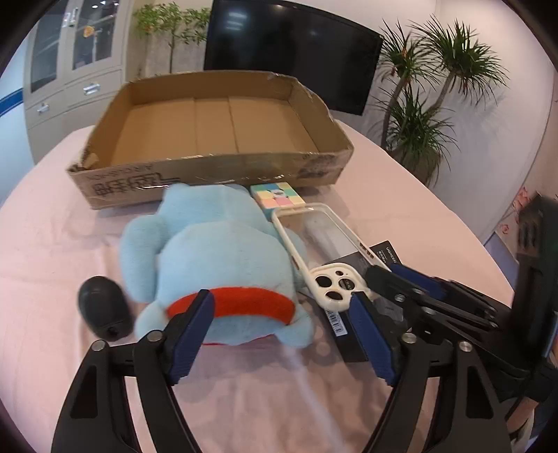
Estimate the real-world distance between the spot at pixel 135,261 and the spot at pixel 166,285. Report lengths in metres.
0.040 m
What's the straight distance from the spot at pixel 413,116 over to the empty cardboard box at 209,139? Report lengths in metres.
1.478 m
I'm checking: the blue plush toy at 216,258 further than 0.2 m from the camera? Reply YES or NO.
NO
